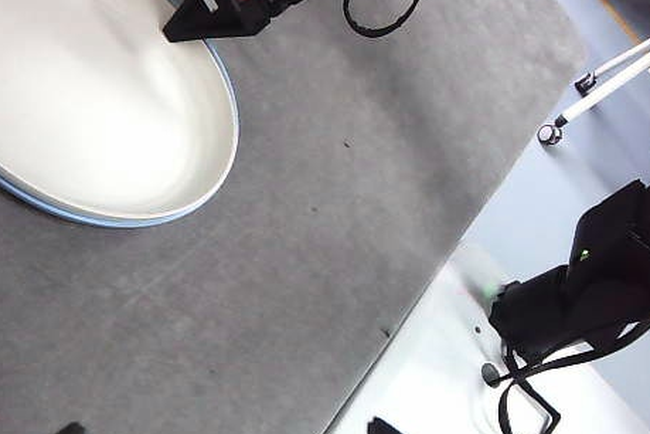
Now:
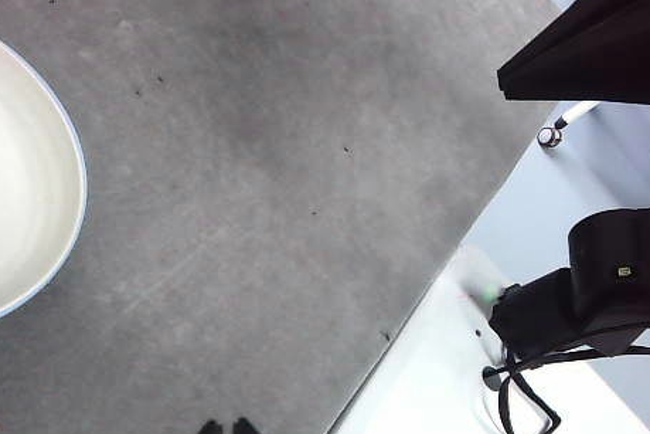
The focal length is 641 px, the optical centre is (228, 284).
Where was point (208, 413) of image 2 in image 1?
[208, 408]
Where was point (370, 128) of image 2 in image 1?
[370, 124]
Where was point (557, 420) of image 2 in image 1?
[556, 416]
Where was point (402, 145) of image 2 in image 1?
[403, 141]
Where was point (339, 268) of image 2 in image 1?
[339, 264]
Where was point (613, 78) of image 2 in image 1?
moved
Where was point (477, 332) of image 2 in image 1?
[477, 329]
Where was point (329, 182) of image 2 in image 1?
[329, 178]
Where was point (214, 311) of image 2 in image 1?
[214, 306]
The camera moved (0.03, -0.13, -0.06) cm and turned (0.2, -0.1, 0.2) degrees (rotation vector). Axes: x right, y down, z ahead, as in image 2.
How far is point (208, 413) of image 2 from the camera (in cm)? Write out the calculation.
Match in image 1: (208, 408)
Lens distortion: small
With the camera's turn undone = (208, 408) rotated by (-0.2, 0.1, -0.2) degrees = (210, 410)
Parallax in y = 410 - 413 = -3 px, too small to triangulate
Estimated depth ≈ 38.1 cm
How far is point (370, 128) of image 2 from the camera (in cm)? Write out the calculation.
Match in image 1: (370, 124)
Lens distortion: small
With the camera's turn undone = (370, 124) rotated by (-0.2, 0.1, -0.2) degrees = (370, 126)
Parallax in y = 126 - 128 = -2 px, too small to triangulate
Estimated depth ≈ 55.6 cm
